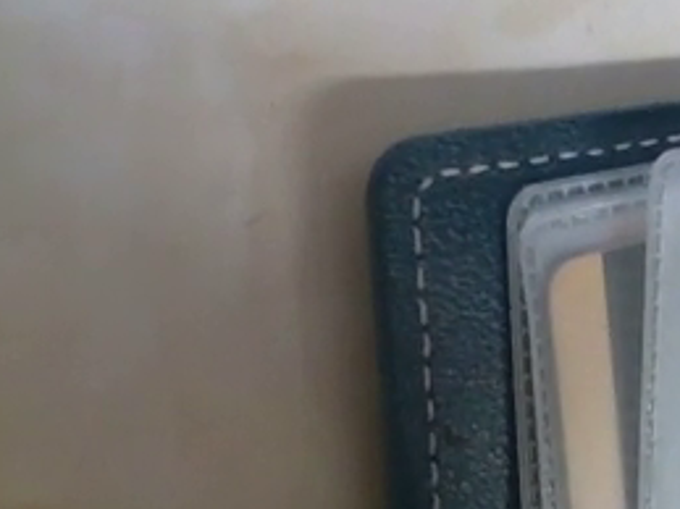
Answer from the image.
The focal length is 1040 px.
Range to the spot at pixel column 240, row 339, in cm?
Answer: Maybe 8.9 cm.
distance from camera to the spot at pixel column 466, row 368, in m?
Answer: That's 0.096 m.
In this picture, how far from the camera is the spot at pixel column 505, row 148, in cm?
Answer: 9.4 cm from the camera.
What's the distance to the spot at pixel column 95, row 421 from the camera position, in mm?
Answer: It's roughly 85 mm from the lens.
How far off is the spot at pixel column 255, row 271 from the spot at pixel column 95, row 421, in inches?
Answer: It's about 0.7 in.
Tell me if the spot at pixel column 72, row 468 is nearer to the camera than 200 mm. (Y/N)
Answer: Y
